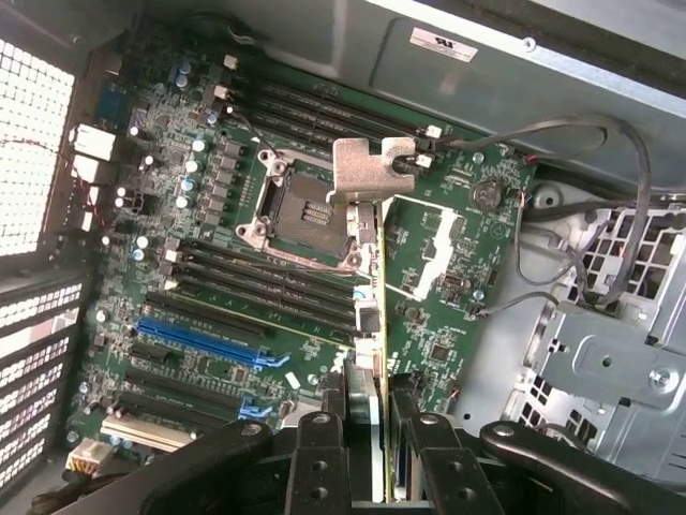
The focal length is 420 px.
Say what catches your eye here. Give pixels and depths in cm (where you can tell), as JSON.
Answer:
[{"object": "gpu", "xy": [398, 281]}, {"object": "CPU socket", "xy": [304, 214], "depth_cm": 30.5}]

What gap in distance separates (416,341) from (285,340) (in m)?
0.100

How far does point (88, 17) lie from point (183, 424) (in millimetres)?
274

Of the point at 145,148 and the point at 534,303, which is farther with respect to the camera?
the point at 534,303

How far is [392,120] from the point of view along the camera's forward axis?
11.69 inches

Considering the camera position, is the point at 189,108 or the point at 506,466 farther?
the point at 189,108

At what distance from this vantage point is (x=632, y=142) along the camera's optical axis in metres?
0.213

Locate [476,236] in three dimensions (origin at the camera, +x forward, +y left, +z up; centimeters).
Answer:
(31.4, -10.0, 2.0)

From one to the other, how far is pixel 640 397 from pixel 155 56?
382 millimetres

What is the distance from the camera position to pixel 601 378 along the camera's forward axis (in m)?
0.246

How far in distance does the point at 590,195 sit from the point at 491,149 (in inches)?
3.75

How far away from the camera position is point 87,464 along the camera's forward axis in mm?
302

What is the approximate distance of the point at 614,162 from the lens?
270 millimetres

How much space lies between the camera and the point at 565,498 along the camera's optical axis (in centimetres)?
8.8

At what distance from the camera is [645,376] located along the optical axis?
247mm

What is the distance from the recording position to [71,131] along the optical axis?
0.265 metres

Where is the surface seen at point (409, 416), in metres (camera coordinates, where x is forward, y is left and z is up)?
(0.116, -0.019, -0.042)
